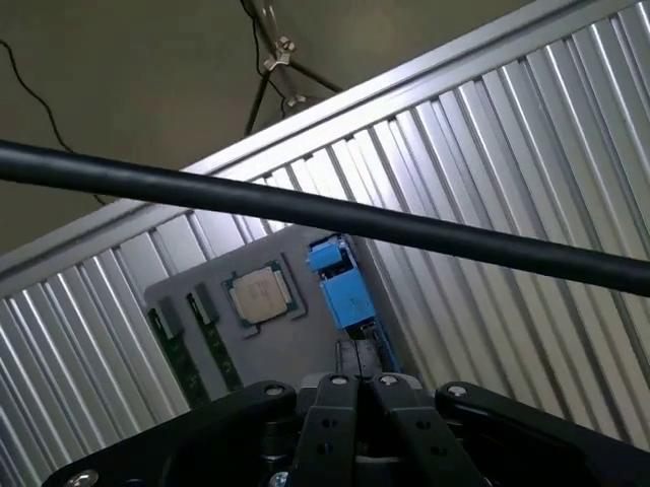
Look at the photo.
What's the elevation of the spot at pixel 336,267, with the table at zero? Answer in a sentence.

Its height is 160 millimeters.

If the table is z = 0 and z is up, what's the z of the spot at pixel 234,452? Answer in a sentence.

It's 273 millimeters up.

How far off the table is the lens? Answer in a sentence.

The camera is at 361 millimeters.

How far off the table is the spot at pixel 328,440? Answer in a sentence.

Its height is 284 millimeters.

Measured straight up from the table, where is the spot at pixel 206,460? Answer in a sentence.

Its height is 279 millimeters.

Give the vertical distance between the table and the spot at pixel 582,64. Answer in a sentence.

It's 0 millimeters up.

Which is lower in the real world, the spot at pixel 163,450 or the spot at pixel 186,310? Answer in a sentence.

It's the spot at pixel 186,310.

